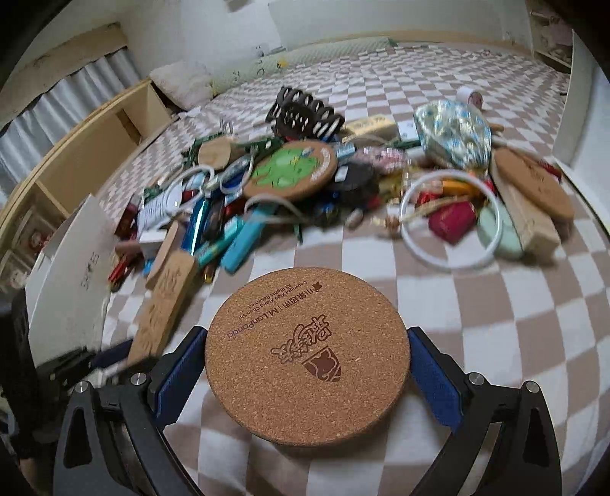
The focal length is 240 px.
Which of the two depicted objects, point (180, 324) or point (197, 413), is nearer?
point (197, 413)

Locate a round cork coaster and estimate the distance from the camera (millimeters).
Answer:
[306, 355], 92 millimeters

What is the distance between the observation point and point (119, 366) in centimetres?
16.5

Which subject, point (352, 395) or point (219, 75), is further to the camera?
point (219, 75)

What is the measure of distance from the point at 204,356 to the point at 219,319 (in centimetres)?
2.1

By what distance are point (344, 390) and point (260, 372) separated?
0.112 feet

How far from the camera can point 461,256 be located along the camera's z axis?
14.1 centimetres

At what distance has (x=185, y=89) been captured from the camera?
744 millimetres

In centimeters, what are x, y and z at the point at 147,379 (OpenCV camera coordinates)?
(-5.9, 4.3, 6.4)

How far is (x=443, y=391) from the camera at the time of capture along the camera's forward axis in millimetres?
66

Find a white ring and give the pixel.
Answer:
[449,218]

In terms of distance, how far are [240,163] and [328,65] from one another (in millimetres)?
742

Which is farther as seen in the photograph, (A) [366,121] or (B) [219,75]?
(B) [219,75]

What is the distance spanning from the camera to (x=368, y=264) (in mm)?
164

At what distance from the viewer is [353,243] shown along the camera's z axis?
7.08 inches

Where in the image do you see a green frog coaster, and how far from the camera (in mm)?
(291, 170), 205 mm

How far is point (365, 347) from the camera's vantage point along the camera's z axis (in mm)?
93

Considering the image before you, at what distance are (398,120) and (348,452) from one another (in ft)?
1.236

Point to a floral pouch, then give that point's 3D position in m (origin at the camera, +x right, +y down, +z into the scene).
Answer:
[453,133], at (0.138, -0.122, 0.166)

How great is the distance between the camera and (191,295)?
0.669 feet

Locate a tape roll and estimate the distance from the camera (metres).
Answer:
(471, 95), 0.224 metres

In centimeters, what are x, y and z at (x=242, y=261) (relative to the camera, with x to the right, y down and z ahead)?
(-5.9, -0.2, 20.9)
